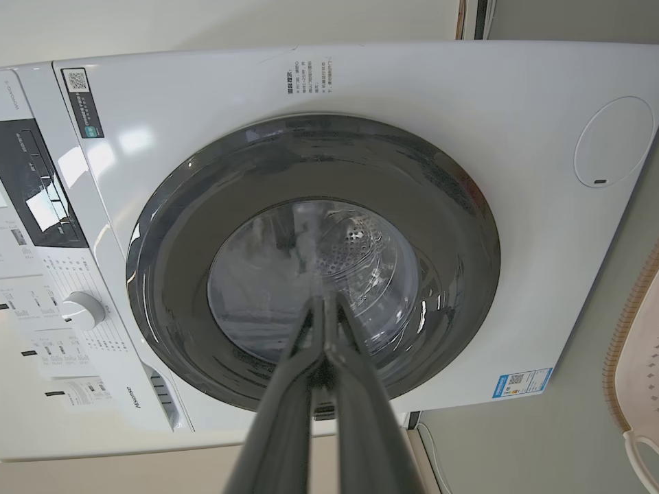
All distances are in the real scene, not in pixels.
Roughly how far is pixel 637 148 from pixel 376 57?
31.0cm

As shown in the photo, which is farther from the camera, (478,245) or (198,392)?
(198,392)

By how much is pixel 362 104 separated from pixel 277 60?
9.1 centimetres

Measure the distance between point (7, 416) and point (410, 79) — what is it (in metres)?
1.632

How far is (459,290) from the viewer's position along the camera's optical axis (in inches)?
16.14

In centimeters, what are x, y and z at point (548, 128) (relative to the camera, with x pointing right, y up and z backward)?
(22.9, 12.4, -35.0)

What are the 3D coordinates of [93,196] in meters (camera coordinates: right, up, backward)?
(-0.259, 0.055, -0.357)

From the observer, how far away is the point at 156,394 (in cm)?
52.3

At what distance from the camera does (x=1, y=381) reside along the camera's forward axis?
3.354ft

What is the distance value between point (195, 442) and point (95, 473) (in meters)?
0.373

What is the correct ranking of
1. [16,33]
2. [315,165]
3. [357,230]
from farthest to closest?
[16,33], [357,230], [315,165]

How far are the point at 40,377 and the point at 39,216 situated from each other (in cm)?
98.3

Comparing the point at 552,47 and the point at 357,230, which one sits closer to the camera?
the point at 552,47

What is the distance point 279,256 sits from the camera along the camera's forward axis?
0.441 meters

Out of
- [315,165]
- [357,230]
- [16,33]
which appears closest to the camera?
[315,165]

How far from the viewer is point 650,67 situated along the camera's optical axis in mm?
326

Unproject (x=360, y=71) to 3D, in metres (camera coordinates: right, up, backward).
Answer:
(0.030, 0.167, -0.317)

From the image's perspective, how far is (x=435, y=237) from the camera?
37.4 cm

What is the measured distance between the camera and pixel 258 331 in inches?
19.23

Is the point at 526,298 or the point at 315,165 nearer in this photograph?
the point at 315,165

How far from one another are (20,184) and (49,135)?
3.04 inches

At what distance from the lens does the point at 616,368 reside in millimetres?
365

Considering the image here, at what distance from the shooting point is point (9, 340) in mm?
948
